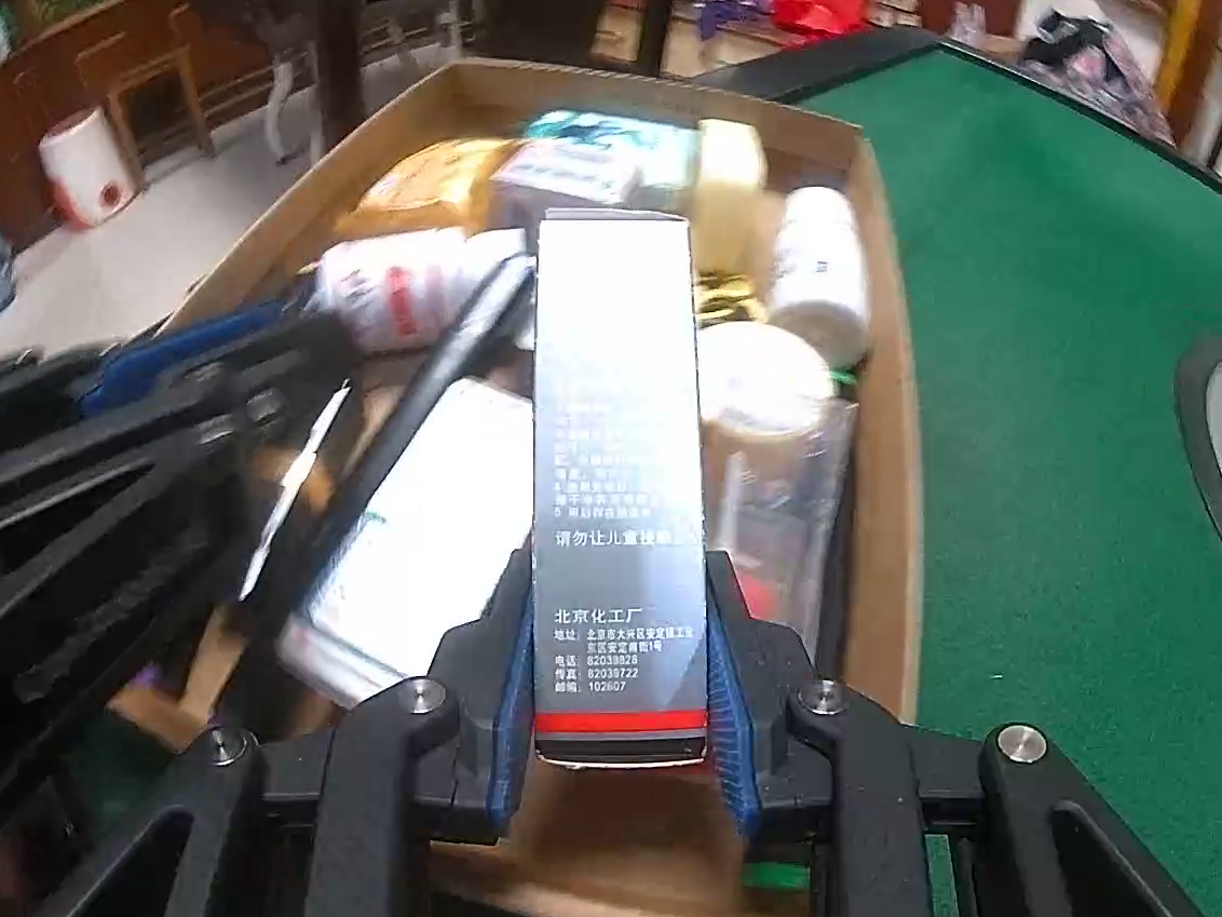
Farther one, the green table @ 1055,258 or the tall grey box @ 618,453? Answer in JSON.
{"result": "green table"}
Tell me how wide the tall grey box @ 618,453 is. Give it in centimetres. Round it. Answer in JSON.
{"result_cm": 3}
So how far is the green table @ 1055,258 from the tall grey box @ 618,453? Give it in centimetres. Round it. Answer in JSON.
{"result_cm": 31}
